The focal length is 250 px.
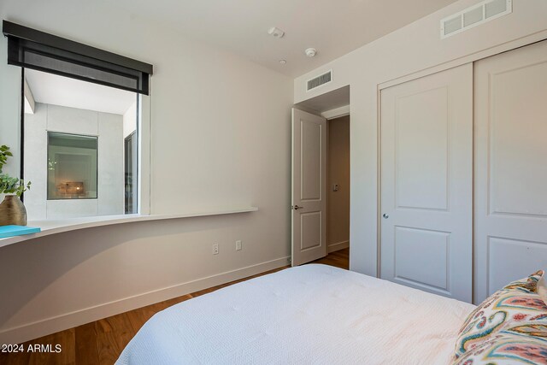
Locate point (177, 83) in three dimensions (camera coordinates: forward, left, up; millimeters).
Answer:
(2559, 985, 1015)

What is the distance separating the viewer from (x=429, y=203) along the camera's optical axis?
230cm

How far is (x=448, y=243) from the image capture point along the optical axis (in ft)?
7.19

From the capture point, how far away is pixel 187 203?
263cm

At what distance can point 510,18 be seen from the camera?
1.86m

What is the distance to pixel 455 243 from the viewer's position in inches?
84.1

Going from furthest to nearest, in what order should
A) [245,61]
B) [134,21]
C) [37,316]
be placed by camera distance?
[245,61] → [134,21] → [37,316]

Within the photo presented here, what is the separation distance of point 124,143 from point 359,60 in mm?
2625

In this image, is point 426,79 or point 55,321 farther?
point 426,79

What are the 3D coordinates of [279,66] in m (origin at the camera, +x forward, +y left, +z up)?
(3.24, -0.07, 1.51)

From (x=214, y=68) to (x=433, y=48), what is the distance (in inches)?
86.2

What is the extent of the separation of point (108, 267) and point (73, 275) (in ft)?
0.79

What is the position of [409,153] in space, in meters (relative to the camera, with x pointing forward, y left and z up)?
(2.43, -1.33, 0.28)

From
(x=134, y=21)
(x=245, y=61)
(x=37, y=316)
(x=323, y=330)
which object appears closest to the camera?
(x=323, y=330)

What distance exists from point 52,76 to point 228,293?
222cm

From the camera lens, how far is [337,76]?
120 inches

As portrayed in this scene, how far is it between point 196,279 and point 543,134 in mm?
3213

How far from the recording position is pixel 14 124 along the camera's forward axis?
1.81 m

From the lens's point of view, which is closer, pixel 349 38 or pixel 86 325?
pixel 86 325

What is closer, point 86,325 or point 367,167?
point 86,325

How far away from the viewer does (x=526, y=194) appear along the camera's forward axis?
1832 mm

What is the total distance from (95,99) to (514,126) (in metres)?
3.45

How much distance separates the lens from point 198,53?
2.71 m
